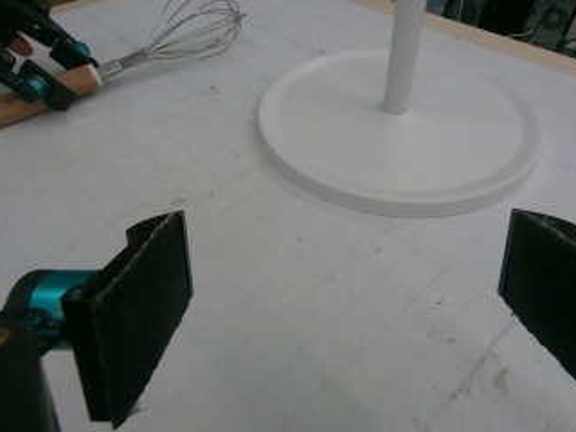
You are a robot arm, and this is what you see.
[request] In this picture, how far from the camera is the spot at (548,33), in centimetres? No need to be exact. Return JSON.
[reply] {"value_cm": 143}
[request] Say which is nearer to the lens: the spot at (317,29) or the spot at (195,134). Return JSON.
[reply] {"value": "spot at (195,134)"}
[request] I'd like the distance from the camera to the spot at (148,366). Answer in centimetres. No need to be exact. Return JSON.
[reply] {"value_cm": 8}
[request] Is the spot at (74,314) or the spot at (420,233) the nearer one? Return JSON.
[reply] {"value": "spot at (74,314)"}
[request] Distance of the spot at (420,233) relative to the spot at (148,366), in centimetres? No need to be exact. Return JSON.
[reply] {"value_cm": 18}
